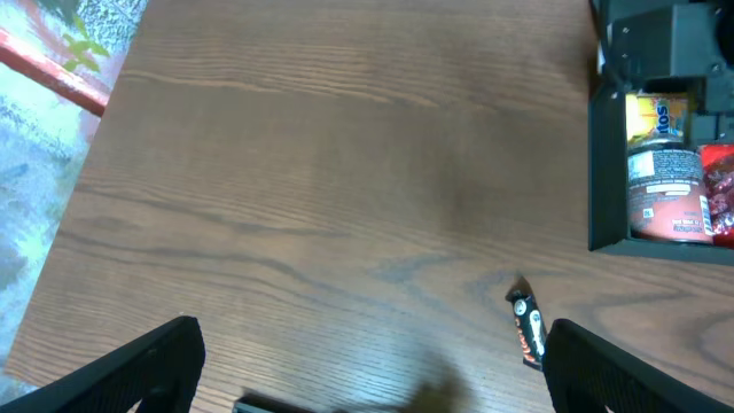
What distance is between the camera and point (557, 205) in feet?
1.367

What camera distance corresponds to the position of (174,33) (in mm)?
589

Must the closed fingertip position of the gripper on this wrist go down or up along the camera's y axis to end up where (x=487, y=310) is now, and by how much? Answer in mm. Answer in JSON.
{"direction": "down", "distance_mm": 79}

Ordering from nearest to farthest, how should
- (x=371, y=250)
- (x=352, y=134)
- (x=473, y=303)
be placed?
(x=473, y=303)
(x=371, y=250)
(x=352, y=134)

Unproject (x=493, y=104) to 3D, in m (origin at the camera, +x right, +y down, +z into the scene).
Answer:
(0.154, -0.126, 0.460)

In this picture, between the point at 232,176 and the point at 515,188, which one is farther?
the point at 232,176

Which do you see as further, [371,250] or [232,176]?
[232,176]

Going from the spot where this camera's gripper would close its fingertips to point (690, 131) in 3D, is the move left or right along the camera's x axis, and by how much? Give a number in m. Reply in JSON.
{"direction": "right", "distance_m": 0.251}

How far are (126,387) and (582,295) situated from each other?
0.423 meters

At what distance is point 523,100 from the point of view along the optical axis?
455 mm

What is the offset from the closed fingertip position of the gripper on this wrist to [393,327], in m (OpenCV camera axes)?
(0.028, 0.101, 0.322)

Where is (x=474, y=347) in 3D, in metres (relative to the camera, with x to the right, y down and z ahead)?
(0.112, 0.150, 0.397)

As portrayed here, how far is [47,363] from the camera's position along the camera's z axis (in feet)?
1.601

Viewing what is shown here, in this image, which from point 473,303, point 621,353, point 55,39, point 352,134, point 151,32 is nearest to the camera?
point 621,353

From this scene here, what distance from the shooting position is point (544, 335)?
36.7cm

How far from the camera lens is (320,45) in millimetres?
530

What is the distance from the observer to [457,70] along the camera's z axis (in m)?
0.481

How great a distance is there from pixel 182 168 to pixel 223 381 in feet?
0.947

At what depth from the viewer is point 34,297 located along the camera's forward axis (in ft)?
1.701

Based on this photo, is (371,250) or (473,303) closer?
(473,303)

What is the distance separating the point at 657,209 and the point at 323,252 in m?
0.343

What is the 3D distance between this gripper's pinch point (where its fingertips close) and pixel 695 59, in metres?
0.326

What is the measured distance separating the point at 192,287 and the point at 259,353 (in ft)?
0.414

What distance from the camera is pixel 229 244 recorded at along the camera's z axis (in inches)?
18.88

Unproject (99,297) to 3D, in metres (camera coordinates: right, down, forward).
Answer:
(-0.365, 0.123, 0.498)

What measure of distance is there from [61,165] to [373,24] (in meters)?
0.518

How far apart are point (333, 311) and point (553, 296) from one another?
0.797 ft
